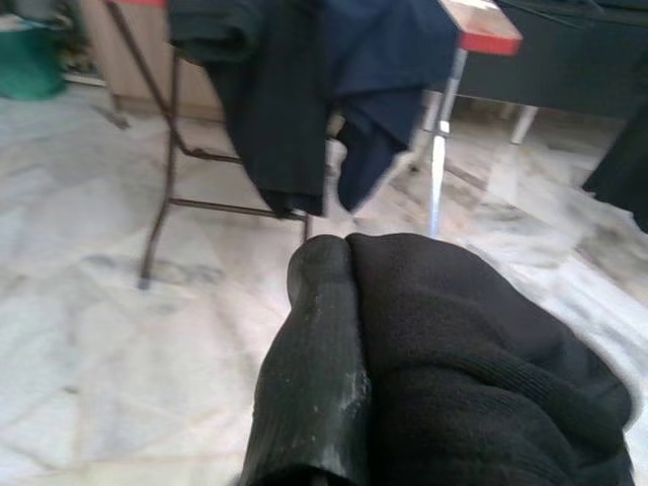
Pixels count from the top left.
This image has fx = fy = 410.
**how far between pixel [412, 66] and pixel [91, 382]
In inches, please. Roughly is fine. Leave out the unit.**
33

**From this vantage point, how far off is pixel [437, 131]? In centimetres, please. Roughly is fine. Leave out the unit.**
115

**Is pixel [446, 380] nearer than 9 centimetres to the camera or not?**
Yep

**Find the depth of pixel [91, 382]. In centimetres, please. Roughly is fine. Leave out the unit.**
82

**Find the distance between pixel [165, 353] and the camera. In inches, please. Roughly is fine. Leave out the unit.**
34

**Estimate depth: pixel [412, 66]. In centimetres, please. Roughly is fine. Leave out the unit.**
44

